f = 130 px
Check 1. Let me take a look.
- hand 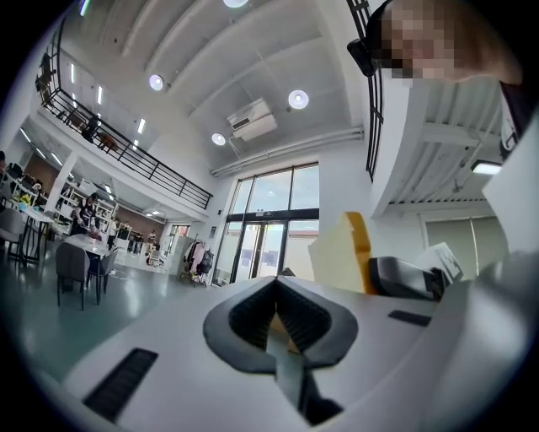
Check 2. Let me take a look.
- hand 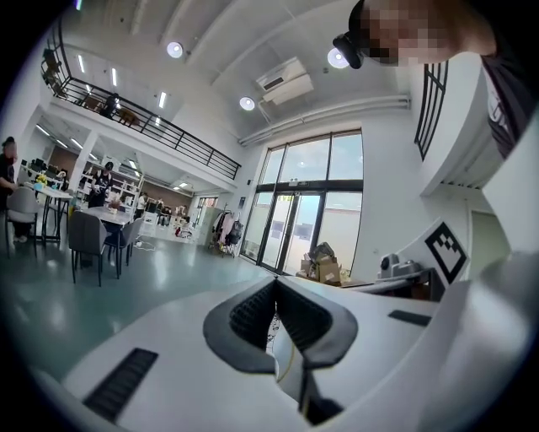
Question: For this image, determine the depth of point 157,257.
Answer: 2.08m

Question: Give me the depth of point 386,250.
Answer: 1.81m

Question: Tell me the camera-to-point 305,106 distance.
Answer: 3.72m

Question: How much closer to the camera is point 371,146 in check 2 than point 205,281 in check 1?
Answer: 1.45m

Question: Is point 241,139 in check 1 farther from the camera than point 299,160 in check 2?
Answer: Yep

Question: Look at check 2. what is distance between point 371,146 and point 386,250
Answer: 2.38m

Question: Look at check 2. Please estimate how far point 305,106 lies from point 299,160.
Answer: 2.17m

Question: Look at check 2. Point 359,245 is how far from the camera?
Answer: 2.15m

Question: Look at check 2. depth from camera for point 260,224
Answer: 4.28m

